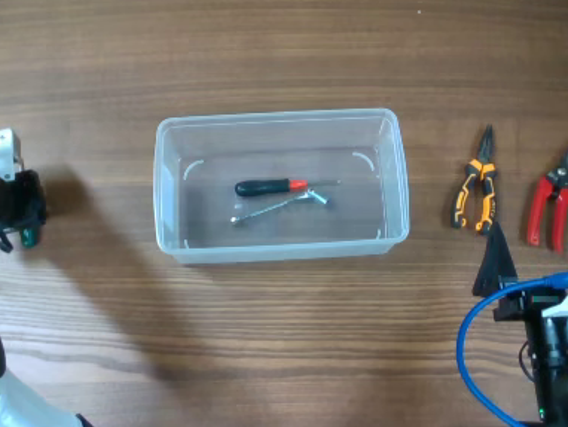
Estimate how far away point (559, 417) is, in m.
0.654
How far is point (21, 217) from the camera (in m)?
0.835
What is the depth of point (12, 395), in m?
0.567
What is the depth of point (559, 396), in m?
0.631
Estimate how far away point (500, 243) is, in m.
0.708
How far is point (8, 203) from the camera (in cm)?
79.6
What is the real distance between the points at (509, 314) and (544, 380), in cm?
7.2
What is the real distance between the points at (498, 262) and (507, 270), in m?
0.013
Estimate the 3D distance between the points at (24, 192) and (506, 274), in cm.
57.3
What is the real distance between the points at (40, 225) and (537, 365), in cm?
60.4
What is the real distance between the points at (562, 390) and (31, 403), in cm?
48.2
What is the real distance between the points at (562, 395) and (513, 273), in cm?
12.5
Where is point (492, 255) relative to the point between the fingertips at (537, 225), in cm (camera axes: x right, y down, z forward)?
-5.2, 3.2, -1.0
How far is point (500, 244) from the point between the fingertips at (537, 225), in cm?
6.5
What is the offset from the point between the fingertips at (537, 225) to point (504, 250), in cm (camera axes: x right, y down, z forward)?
-4.9, 2.6, -4.1
